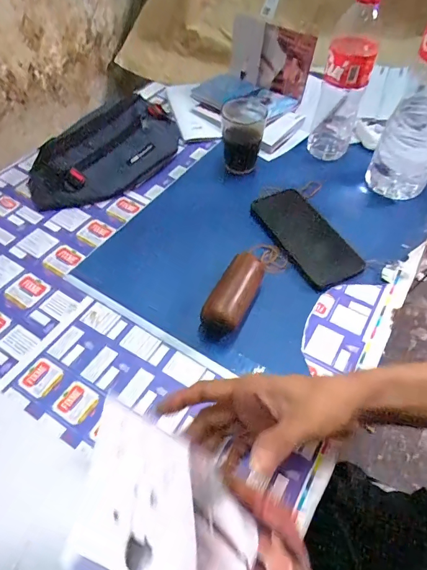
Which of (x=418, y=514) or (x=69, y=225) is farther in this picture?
(x=69, y=225)

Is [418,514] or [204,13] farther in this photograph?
[204,13]

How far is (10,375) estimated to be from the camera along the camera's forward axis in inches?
15.56

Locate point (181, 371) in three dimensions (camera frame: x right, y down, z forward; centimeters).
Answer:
(-3.3, 9.1, 40.4)

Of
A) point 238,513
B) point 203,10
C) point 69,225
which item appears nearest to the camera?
point 238,513

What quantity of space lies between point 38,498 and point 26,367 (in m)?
0.128

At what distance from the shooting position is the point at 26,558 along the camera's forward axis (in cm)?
30.2

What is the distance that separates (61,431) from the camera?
0.362 metres

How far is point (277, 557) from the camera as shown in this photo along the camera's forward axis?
0.246 metres

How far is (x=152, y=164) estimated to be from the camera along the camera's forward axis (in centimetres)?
59.3

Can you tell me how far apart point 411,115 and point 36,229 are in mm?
515

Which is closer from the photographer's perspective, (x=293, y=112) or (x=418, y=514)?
(x=418, y=514)

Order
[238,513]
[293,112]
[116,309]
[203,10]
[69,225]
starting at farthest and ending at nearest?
[203,10]
[293,112]
[69,225]
[116,309]
[238,513]

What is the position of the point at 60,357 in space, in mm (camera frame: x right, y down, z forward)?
(-162, 77, 408)

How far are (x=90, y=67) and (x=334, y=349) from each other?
70.9 cm

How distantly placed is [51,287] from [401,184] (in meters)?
0.492

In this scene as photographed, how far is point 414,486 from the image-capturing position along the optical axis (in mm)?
1079

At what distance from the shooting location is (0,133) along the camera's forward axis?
651 millimetres

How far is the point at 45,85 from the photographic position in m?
0.696

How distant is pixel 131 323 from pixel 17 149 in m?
0.455

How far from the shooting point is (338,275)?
1.543 ft

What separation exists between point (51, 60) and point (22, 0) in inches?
3.77

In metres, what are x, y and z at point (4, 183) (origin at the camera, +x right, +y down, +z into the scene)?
(-0.312, -0.151, 0.576)
